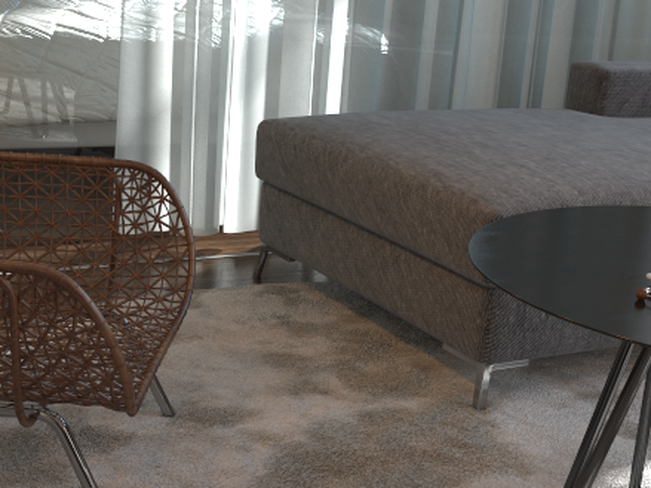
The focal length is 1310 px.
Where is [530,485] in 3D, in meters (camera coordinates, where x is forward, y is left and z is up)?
(2.18, -0.34, -0.41)

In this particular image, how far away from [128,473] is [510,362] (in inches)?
31.7

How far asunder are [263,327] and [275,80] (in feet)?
2.59

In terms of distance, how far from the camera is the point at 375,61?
11.6 feet

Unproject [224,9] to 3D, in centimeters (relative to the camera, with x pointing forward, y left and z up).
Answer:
(329, 25, 58)

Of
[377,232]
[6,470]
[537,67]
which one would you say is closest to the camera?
[6,470]

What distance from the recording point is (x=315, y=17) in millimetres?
3418

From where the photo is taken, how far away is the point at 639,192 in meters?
2.61

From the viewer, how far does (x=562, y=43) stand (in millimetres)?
3845

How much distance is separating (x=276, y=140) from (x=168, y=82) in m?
0.35

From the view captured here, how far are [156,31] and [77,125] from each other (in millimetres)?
295

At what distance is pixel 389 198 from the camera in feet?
8.80

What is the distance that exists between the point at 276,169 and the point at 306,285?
0.31 m

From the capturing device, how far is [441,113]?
3.26 metres

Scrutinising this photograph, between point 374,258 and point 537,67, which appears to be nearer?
point 374,258

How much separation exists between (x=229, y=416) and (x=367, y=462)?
1.01ft

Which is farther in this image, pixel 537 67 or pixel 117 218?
pixel 537 67

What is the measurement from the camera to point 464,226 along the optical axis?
2.46 meters

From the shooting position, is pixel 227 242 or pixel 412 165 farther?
pixel 227 242

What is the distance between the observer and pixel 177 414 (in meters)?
2.39

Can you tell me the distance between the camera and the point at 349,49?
349 cm

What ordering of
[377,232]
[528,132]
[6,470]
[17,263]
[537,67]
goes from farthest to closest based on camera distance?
1. [537,67]
2. [528,132]
3. [377,232]
4. [6,470]
5. [17,263]

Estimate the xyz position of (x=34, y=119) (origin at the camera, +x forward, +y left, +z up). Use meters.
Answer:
(3.12, 0.68, 0.29)
